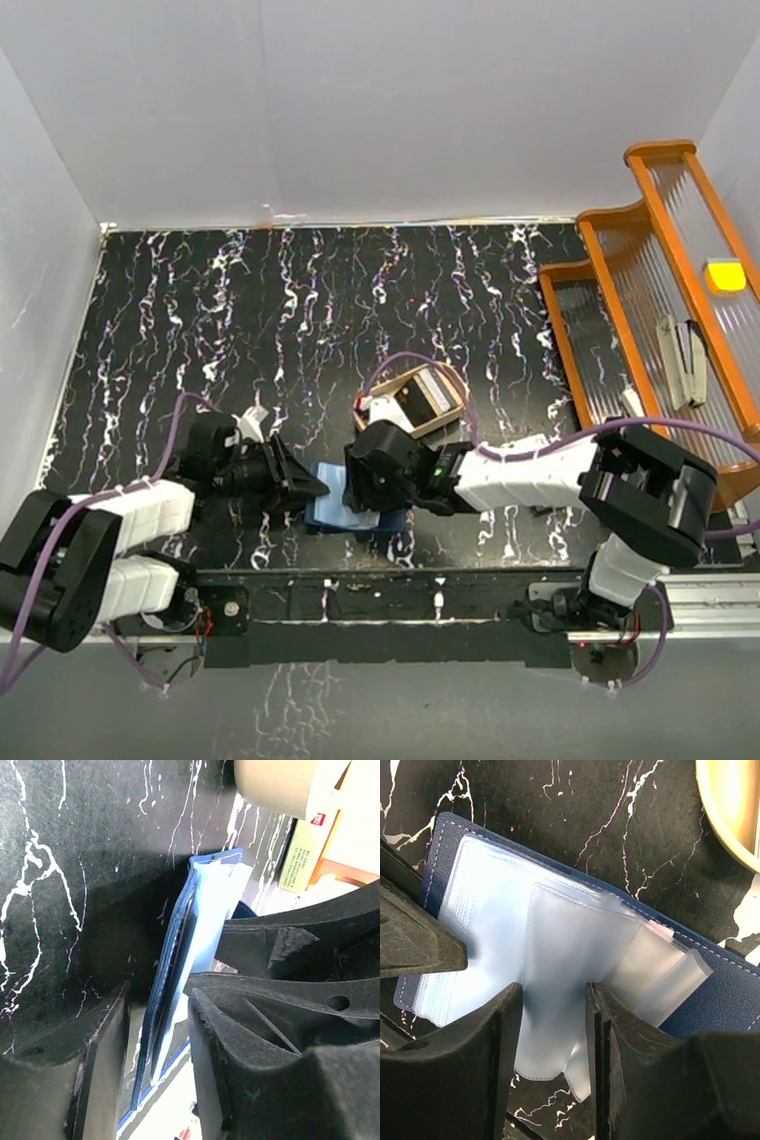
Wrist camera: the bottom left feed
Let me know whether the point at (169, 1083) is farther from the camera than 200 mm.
Yes
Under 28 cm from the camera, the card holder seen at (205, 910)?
Yes
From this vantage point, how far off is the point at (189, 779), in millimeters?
138 mm
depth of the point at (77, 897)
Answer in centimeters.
10.6 cm
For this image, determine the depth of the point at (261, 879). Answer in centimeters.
35.3 cm
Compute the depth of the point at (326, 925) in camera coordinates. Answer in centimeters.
18.5 cm
